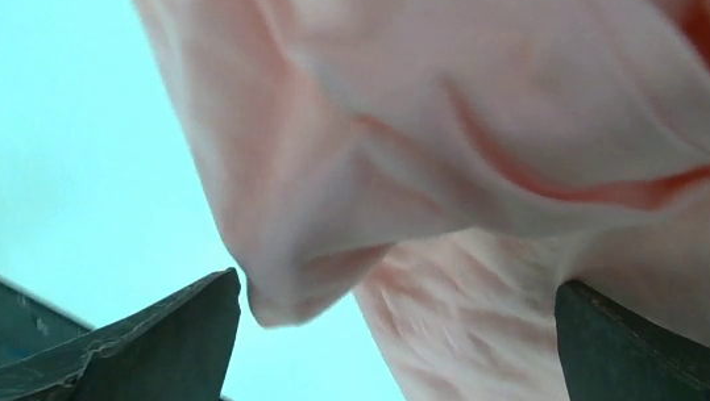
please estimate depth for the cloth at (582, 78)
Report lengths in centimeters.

11

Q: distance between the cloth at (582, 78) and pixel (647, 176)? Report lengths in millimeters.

25

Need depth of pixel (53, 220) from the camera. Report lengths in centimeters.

28

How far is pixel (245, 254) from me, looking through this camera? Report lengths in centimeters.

17

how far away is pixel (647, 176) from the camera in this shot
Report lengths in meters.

0.11

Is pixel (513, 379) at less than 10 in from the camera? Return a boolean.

True

